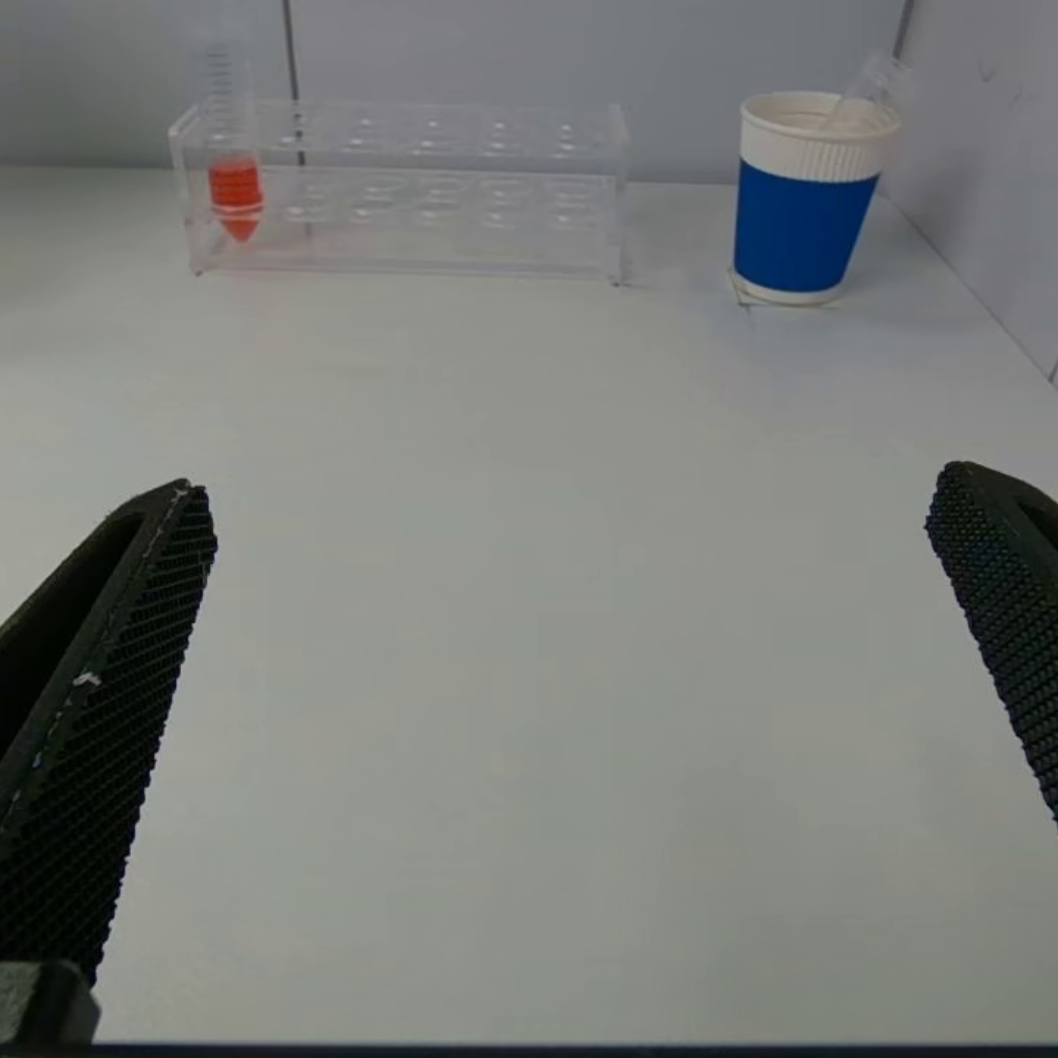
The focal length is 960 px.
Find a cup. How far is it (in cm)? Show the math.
Location: (807, 159)
Edge pixels: (811, 304), (821, 93)
Size in pixels = √((821 − 811)² + (304 − 93)²) = 211 px
Actual size ≈ 10.9 cm
Depth = focal length × actual size ÷ size in pixels = 960 × 10.9 ÷ 211 = 49.6 cm
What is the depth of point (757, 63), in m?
0.628
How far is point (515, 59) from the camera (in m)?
0.628
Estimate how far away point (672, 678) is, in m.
0.295
